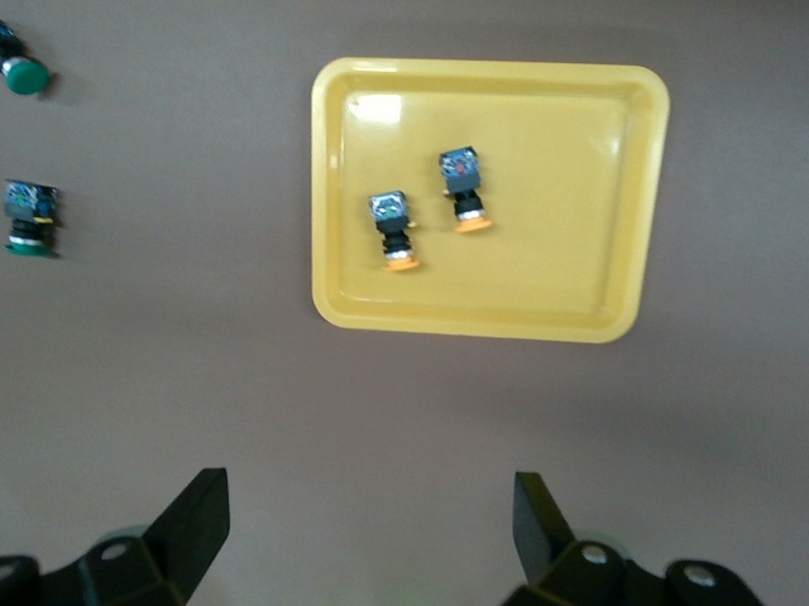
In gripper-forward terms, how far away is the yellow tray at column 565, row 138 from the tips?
0.341 metres
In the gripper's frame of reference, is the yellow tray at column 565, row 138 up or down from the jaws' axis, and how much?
Up: 0.187 metres
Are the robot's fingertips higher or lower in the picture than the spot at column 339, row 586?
Higher
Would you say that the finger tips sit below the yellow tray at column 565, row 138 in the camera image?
Yes
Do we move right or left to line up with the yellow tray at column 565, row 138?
Right
